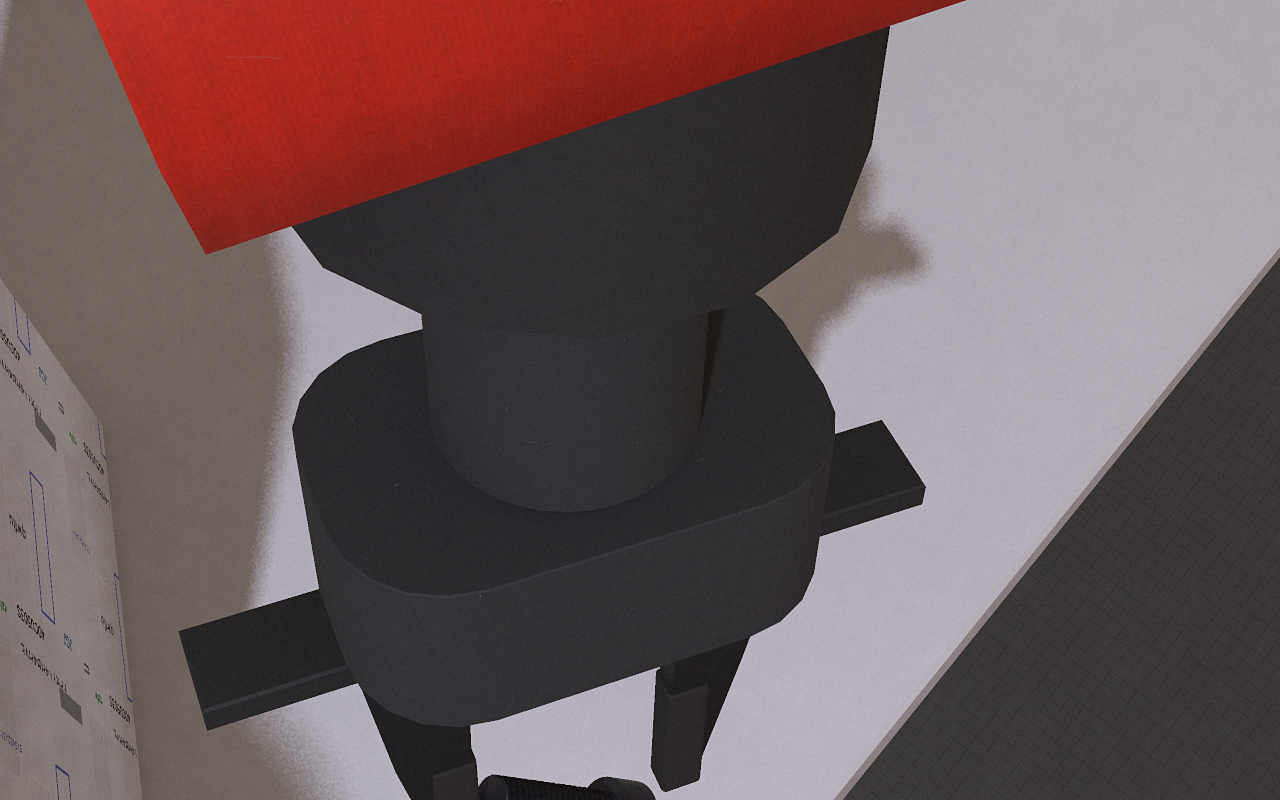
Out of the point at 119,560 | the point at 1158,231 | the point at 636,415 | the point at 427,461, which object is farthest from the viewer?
the point at 1158,231

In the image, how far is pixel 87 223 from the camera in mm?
596

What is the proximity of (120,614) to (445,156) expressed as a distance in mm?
383

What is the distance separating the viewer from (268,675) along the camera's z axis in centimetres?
29.9

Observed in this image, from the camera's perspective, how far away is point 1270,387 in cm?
151.6

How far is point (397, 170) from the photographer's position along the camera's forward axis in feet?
0.610

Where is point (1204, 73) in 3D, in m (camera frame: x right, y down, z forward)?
(0.188, -0.109, 0.612)

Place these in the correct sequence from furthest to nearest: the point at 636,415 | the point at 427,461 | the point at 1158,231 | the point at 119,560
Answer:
1. the point at 1158,231
2. the point at 119,560
3. the point at 427,461
4. the point at 636,415

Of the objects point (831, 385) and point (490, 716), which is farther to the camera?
point (831, 385)

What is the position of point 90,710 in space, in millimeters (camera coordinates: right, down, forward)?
(-143, 81, 479)

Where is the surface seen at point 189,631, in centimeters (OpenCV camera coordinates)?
(-7.5, 3.8, 30.5)

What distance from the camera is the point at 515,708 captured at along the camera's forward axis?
11.57 inches

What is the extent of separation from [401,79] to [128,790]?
380 mm

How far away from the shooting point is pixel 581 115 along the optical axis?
190mm

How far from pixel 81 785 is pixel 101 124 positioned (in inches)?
9.73

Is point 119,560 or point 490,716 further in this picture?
point 119,560

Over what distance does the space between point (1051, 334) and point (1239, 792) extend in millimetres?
920

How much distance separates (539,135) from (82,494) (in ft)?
1.195

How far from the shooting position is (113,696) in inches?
19.96

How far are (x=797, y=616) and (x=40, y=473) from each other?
0.702ft

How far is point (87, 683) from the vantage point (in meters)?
0.482

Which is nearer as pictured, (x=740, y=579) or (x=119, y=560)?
(x=740, y=579)

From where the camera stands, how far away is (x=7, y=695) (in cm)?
41.0
